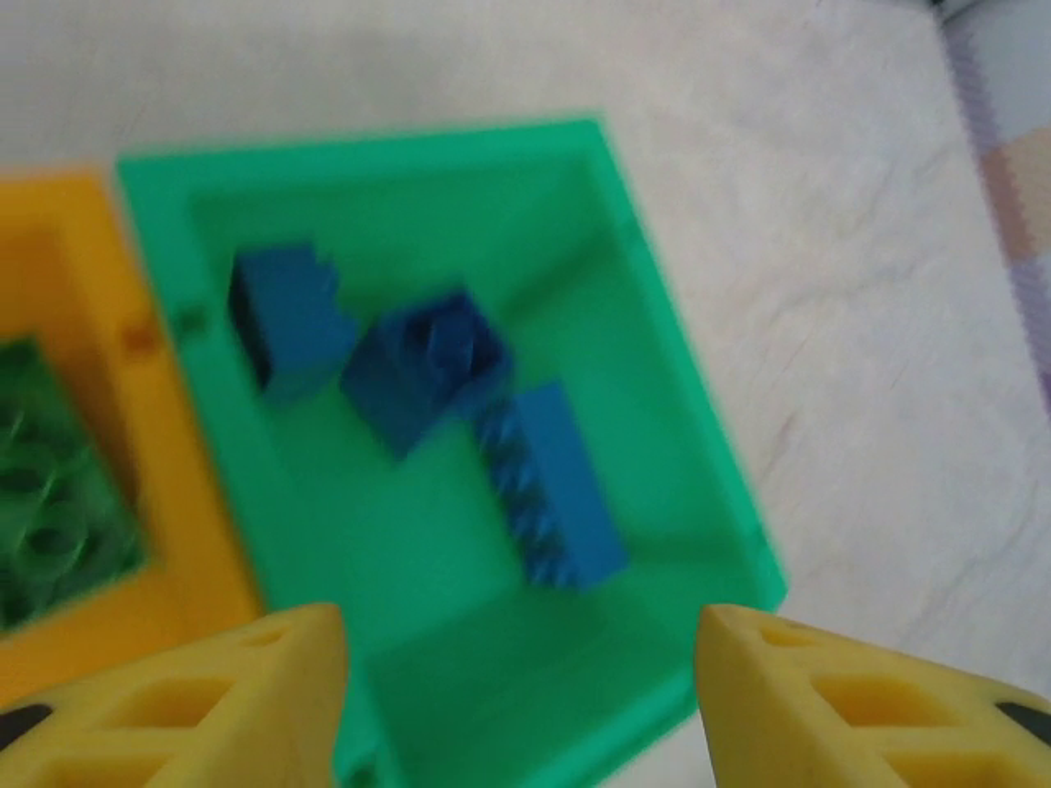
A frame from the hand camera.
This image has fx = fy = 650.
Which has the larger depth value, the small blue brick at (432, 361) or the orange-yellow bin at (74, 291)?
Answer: the small blue brick
